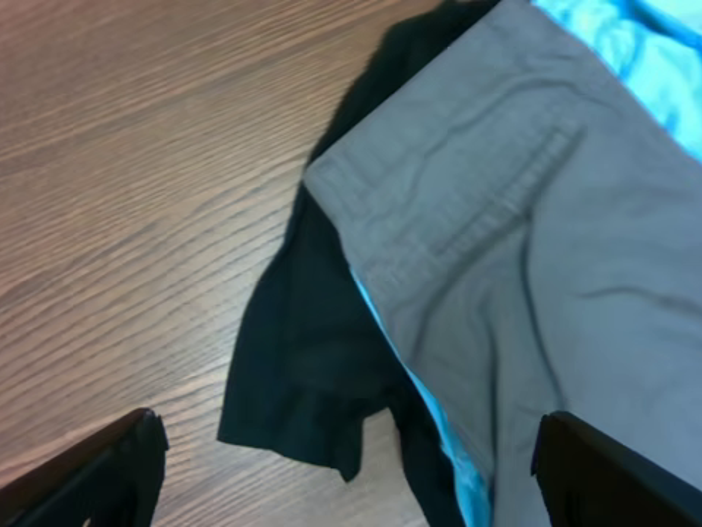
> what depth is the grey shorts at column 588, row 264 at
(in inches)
That's 12.7 in.
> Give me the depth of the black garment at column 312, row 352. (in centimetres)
Roughly 32.8 cm from the viewpoint.
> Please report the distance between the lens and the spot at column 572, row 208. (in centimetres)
Its depth is about 32.4 cm.
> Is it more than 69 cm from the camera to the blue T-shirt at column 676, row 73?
no
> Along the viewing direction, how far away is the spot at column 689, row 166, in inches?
Maybe 13.0 in.
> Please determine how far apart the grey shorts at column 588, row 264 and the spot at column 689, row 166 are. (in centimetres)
Somewhere around 10.2 cm.
